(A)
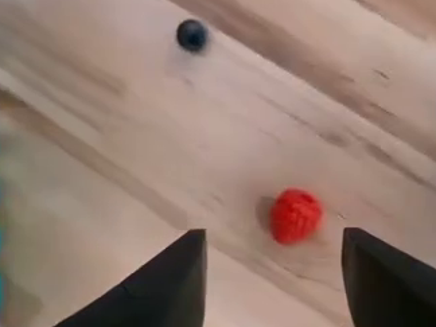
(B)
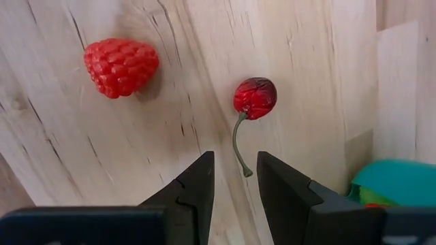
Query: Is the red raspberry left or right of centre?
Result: Left.
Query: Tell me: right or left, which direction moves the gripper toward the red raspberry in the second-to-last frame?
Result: Right.
